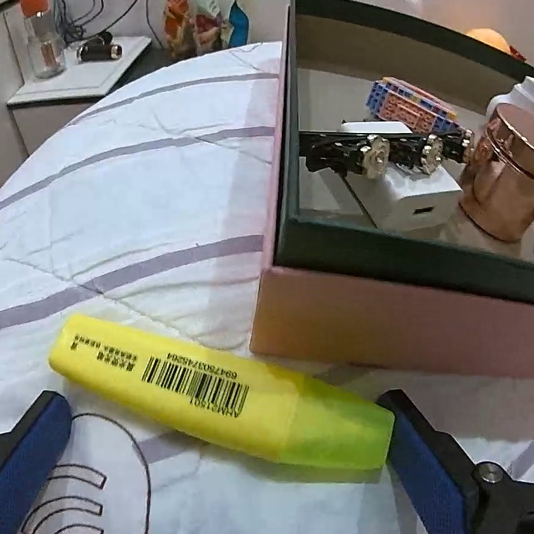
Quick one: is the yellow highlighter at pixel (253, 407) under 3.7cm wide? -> Yes
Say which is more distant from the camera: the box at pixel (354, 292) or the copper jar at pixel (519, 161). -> The copper jar
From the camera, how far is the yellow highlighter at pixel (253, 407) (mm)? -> 93mm
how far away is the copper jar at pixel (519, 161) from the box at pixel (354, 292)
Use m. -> 0.11m
